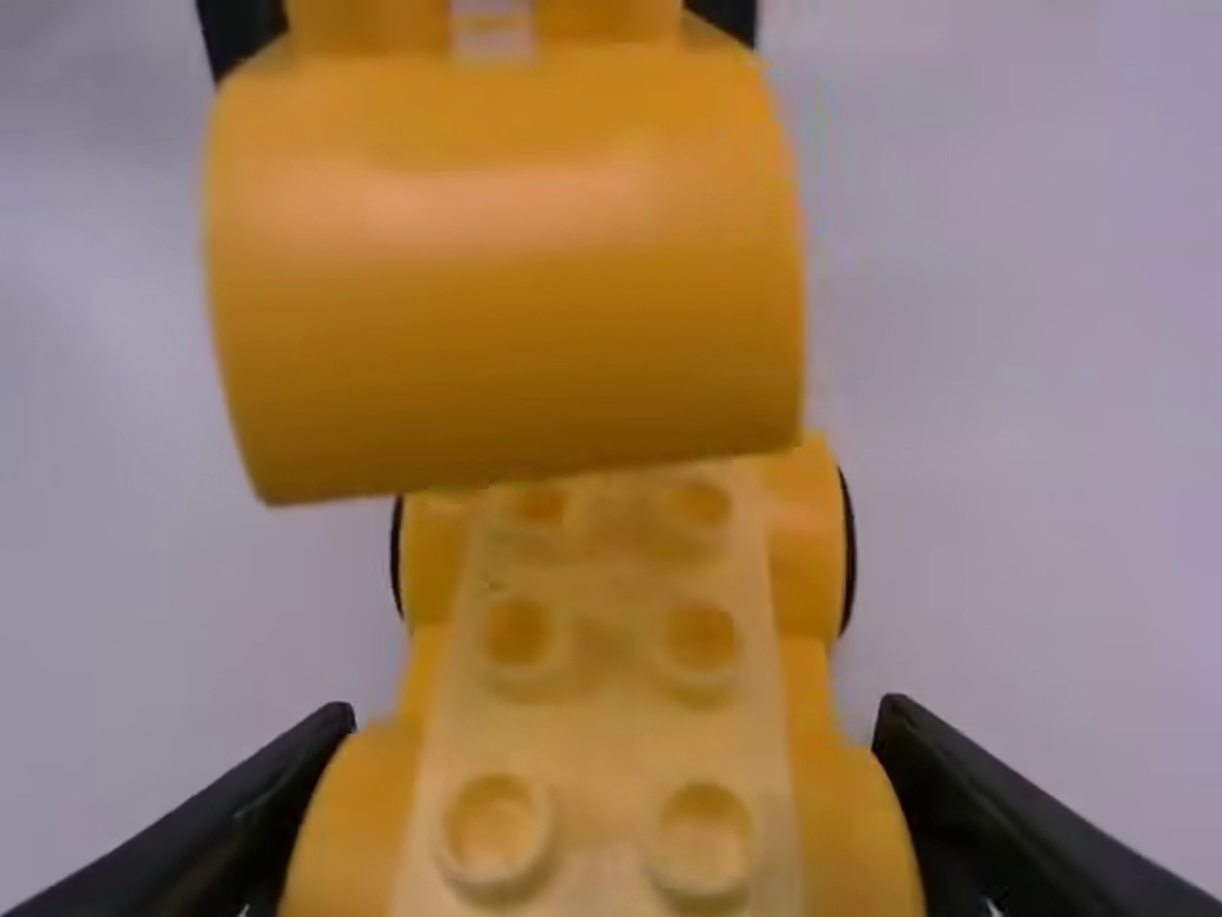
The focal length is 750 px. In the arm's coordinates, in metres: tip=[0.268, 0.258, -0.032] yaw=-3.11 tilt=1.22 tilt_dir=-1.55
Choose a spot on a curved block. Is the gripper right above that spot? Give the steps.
Curved block: pixel (508, 279)
Spot straight below the gripper: (618, 742)
Gap right in the picture ≈ -0.006 m
Gap up in the picture ≈ -0.006 m (measured in the arm's xy plane; from this camera angle, the point appears above the landing spot)
Picture right, in the arm's axes = (cos(yaw), sin(yaw)) = (cos(-3.11), sin(-3.11)) = (-1.000, -0.032)
Picture up, in the arm's axes = (-sin(yaw), cos(yaw)) = (0.032, -1.000)
Move = gap right × picture right + gap up × picture up = -0.006 × (-1.000, -0.032) + (-0.006) × (0.032, -1.000) = (0.006, 0.006) m
Goal = tip + move = (0.268, 0.258) + (0.006, 0.006) = (0.274, 0.264) m
Distance to move = √(0.006² + 0.006²) = 0.008 m
Lined up (within 0.02 m)? 0.008 < 0.02, so yes
